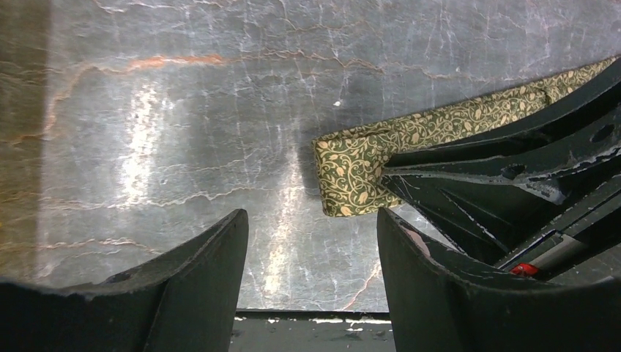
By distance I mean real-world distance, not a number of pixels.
Judging from the image, how far is the point at (x=351, y=242) from the point at (x=125, y=229)? Round it.
Answer: 16 cm
Which object lies further away from the lens, the point at (x=125, y=229) or the point at (x=197, y=274)?
Answer: The point at (x=125, y=229)
How much distance separates the camera from the point at (x=351, y=242)? Round it.
Answer: 25 cm
Report the depth value at the point at (x=250, y=115). Round it.
Answer: 21 cm
What is the distance between the camera and the point at (x=20, y=231)? Round it.
Answer: 18 cm
Report the point-to-point distance between the point at (x=197, y=274) and the point at (x=250, y=115). Round it.
Answer: 14 cm
When you look at this picture and think about how far things are from the camera, which would you say is nearer, the point at (x=116, y=262) or the point at (x=160, y=279)?
Answer: The point at (x=160, y=279)
From the point at (x=160, y=279), how far is the point at (x=116, y=262)? Round it.
Answer: 16 cm
